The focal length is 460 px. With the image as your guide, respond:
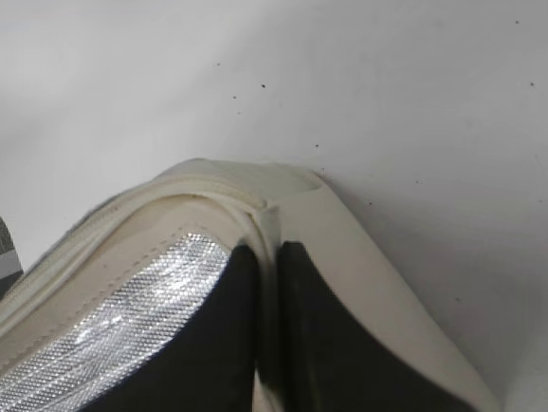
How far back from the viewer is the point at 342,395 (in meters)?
0.061

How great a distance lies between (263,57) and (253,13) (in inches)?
1.01

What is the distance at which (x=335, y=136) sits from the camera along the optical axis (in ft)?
0.823

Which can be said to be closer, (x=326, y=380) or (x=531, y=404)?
(x=326, y=380)

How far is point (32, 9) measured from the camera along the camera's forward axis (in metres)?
0.323

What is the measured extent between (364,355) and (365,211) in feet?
0.593

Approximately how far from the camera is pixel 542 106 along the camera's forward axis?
0.705 feet

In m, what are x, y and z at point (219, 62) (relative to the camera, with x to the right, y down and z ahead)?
(-0.032, -0.085, 0.273)

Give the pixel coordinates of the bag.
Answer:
(368, 254)

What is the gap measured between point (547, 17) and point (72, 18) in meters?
0.283

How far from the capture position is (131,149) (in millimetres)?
300

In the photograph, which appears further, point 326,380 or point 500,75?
point 500,75

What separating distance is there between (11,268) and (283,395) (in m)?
0.309

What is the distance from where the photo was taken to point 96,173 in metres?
0.313

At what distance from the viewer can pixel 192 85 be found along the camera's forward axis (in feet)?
0.921

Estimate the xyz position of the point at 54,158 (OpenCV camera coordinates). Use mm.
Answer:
(-153, -33, 325)

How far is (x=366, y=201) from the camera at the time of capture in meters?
0.248

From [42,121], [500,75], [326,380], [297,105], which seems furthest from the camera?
[42,121]
